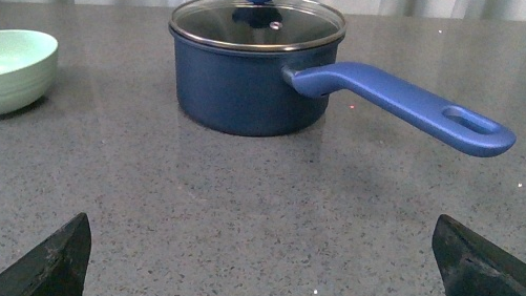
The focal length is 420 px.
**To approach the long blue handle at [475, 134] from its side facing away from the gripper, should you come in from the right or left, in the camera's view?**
right

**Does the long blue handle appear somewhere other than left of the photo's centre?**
yes

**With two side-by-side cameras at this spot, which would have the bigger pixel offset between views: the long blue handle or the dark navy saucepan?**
the long blue handle

